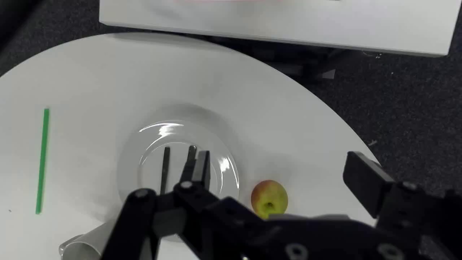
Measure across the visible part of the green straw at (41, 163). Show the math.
Physical span ≈ 25.1 cm
Opposite edges: (38, 214), (46, 108)
Apparent span = √((46 − 38)² + (214 − 108)²) = 106 px
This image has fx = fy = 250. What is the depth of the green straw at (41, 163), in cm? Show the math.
Distance from the camera = focal length × physical span ÷ apparent span = 250 × 25.1 ÷ 106 = 59.2 cm
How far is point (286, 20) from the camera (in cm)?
42.1
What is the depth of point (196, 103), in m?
0.487
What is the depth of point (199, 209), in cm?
9.8
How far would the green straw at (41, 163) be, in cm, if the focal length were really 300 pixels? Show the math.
Distance from the camera = focal length × physical span ÷ apparent span = 300 × 25.1 ÷ 106 = 71.0 cm
